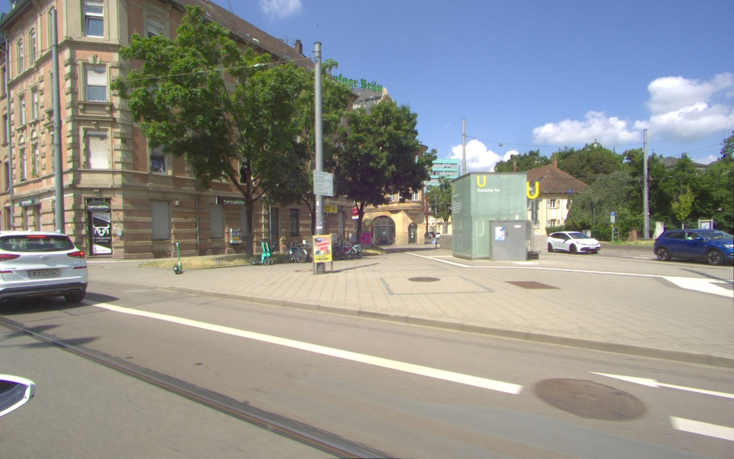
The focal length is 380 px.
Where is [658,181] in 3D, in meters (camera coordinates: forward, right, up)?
(44.67, 34.57, 6.27)

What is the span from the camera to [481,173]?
1823cm

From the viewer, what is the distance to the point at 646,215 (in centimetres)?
4470

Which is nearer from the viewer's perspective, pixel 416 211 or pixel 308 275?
pixel 308 275

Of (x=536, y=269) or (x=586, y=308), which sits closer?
(x=586, y=308)

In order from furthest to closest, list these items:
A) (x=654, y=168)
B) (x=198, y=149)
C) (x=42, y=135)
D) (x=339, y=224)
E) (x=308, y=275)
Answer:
(x=654, y=168)
(x=339, y=224)
(x=42, y=135)
(x=198, y=149)
(x=308, y=275)

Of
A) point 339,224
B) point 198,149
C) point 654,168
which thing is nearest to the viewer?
point 198,149

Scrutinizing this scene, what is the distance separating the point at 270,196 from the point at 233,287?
1541cm

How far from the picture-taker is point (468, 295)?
8394mm

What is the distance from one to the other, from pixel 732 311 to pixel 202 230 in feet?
85.0

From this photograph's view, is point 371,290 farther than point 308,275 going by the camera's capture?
No

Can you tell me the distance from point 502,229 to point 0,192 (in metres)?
35.8

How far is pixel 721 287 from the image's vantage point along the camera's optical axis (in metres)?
9.73

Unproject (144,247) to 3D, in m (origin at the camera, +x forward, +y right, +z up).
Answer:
(22.30, -13.26, -0.60)

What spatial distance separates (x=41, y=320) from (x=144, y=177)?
58.3 feet

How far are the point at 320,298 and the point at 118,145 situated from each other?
1939 centimetres

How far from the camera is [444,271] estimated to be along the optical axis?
12.9m

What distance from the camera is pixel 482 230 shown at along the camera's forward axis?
18.3 metres

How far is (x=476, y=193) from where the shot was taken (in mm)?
18233

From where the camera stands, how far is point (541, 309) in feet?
22.6

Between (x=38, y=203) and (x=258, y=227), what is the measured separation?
13952 millimetres

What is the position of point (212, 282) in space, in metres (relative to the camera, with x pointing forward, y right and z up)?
(11.12, -4.58, -1.30)

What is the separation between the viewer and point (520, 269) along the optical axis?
509 inches
